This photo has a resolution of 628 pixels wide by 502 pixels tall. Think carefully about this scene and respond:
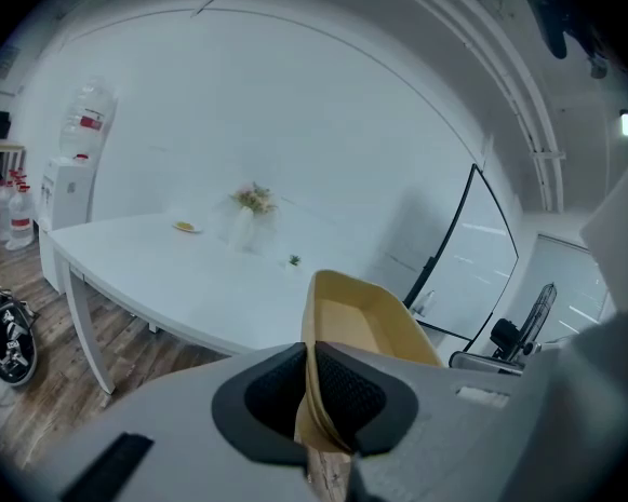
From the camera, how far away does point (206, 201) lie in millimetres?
715

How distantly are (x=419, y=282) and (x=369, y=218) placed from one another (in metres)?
0.437

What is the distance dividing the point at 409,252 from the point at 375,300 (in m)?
1.006

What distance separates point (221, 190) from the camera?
0.719m

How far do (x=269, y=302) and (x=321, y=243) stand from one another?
493mm

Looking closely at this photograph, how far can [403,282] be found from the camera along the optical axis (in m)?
1.072

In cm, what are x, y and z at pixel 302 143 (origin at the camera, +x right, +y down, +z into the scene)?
(-5.7, -54.6, 74.1)

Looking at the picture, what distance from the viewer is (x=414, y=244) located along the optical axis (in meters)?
1.016

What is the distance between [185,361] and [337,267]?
110.6 centimetres

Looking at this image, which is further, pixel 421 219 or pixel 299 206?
pixel 421 219

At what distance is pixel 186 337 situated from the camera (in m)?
0.251

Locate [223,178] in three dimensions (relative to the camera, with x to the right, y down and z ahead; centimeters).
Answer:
(-44.3, -36.1, 70.8)

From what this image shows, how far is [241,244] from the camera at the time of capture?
2.389 ft

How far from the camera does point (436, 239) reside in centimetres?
105.1

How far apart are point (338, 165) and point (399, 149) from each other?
0.421 metres

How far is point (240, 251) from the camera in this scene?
2.437ft

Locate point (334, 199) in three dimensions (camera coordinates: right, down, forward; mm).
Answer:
(109, -275, 842)

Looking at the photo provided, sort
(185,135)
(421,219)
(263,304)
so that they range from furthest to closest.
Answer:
1. (421,219)
2. (185,135)
3. (263,304)

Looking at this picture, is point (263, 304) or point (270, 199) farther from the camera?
point (270, 199)

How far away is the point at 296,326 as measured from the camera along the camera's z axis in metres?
0.420

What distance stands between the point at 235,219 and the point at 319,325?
765mm

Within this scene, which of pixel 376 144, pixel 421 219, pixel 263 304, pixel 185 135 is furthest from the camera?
pixel 421 219
